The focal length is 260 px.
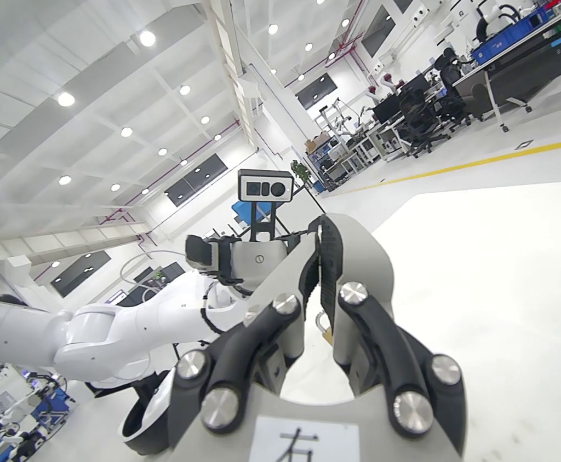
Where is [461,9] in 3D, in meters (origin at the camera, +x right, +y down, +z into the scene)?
(2.472, -3.061, 3.110)

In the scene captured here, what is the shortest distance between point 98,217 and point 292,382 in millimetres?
7663

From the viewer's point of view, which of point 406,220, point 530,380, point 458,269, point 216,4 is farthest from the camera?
point 216,4

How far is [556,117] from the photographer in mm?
1929

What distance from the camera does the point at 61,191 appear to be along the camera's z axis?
16.860 feet

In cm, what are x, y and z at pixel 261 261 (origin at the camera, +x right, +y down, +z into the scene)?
(-1.7, 3.1, 27.7)

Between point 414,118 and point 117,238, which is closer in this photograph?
point 414,118

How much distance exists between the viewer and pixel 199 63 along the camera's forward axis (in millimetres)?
4727

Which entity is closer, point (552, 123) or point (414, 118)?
point (552, 123)

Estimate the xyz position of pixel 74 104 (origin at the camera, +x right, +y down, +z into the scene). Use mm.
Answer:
(-2836, -1744, 3658)

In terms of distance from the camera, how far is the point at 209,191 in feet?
22.828

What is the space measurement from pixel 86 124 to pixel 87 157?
2.820ft

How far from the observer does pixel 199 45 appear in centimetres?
434.4

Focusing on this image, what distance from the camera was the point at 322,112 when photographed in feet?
21.618

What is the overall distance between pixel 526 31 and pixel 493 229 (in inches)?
118.04

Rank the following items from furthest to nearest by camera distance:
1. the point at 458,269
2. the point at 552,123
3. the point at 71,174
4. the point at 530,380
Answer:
the point at 71,174 > the point at 552,123 > the point at 458,269 > the point at 530,380

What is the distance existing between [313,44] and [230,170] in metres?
3.661

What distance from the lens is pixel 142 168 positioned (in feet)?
20.830

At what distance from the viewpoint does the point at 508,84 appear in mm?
2385

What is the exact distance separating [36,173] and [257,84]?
166.69 inches

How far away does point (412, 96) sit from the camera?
444.2cm

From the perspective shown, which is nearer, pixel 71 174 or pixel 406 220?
pixel 406 220

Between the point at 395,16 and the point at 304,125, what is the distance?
3.762 metres
